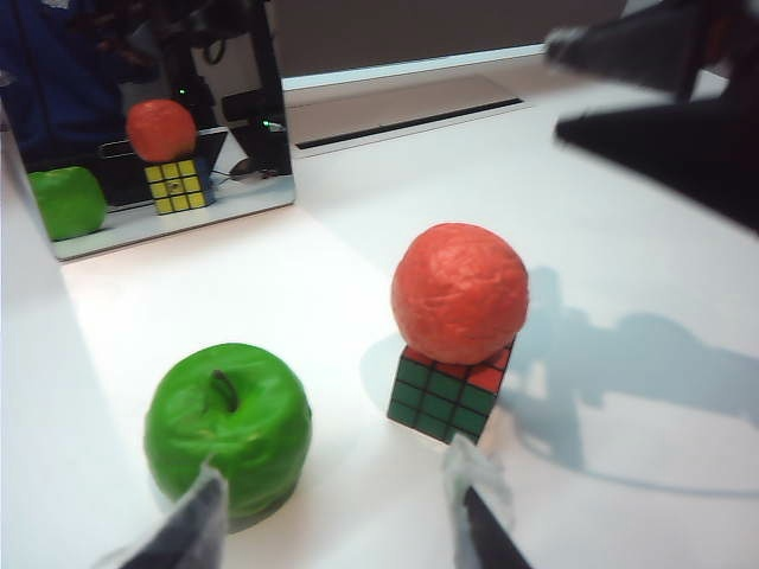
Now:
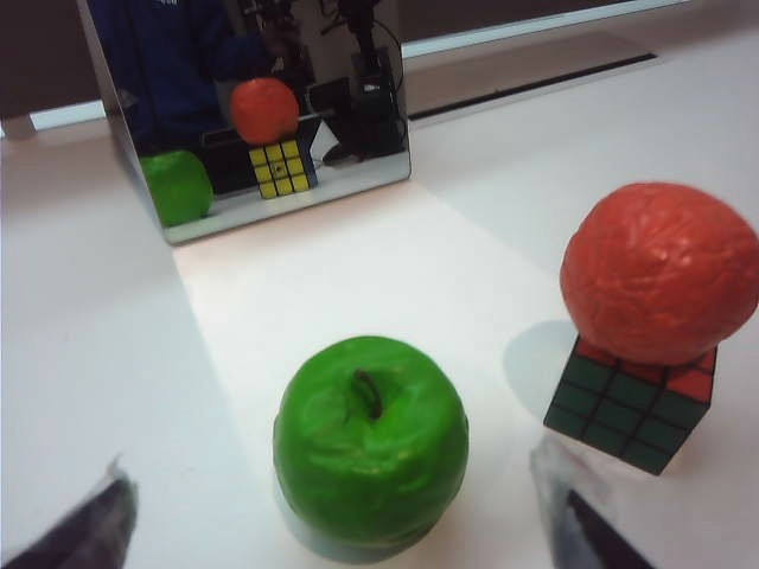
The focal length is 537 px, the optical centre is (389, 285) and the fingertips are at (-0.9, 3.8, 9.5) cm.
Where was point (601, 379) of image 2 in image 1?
[423, 377]
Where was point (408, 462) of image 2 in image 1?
[255, 443]
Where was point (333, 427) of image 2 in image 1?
[192, 417]
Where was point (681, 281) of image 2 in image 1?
[462, 300]
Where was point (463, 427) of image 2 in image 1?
[305, 415]
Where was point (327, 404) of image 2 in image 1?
[189, 399]
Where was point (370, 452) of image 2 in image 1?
[222, 436]
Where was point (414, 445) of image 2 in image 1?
[260, 429]
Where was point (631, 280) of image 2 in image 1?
[429, 298]
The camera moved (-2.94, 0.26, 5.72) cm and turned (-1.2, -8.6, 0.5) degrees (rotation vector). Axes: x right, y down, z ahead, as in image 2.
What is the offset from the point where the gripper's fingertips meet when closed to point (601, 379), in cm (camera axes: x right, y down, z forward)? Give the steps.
In image 1: (423, 377)
Lens distortion: small
With the camera's turn undone = (423, 377) rotated by (1.2, 8.6, -0.5) degrees = (506, 367)
Disparity in x = 506 - 601 = -95 px
Pixels from centre = 506 - 389 = 117 px
Depth = (focal length · move right - pixels from centre · move ahead) / disparity = (537 · (-2.94) - 117 · 5.72) / (-95) = (-1578.78 - 669.24) / (-95) = -2248.02 / (-95) = 23.7 cm
Right of the camera = (x - centre x) · depth / focal length = (601 - 389) · 23.7 / 537 = 9.4 cm
Down from the camera = (y - centre y) · depth / focal length = (379 - 285) · 23.7 / 537 = 4.1 cm
From the fingertips = (right, down, depth) - fingertips = (9.4, 4.1, 23.7) - (-0.9, 3.8, 9.5) = (10.3, 0.3, 14.2) cm
Between the fingers? no
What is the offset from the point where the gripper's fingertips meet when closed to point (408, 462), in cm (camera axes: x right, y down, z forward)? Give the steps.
In image 1: (255, 443)
Lens distortion: small
With the camera's turn undone = (255, 443) rotated by (1.2, 8.6, -0.5) degrees = (340, 428)
Disparity in x = 340 - 408 = -68 px
Pixels from centre = 340 - 389 = -49 px
Depth = (focal length · move right - pixels from centre · move ahead) / disparity = (537 · (-2.94) - (-49) · 5.72) / (-68) = (-1578.78 - (-280.28)) / (-68) = -1298.5 / (-68) = 19.1 cm
Right of the camera = (x - centre x) · depth / focal length = (408 - 389) · 19.1 / 537 = 0.7 cm
Down from the camera = (y - centre y) · depth / focal length = (462 - 285) · 19.1 / 537 = 6.3 cm
From the fingertips = (right, down, depth) - fingertips = (0.7, 6.3, 19.1) - (-0.9, 3.8, 9.5) = (1.6, 2.5, 9.6) cm
Between the fingers? no
